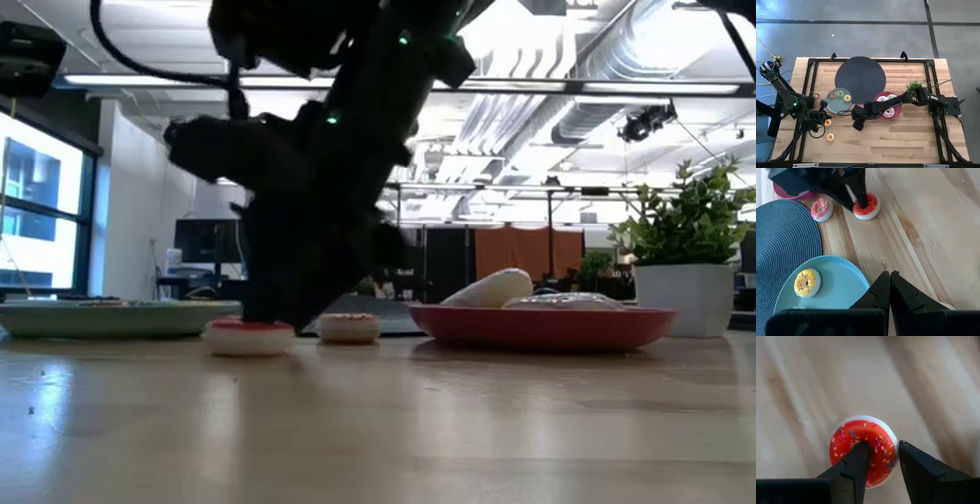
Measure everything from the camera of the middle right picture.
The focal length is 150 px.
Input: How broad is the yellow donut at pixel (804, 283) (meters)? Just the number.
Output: 0.05
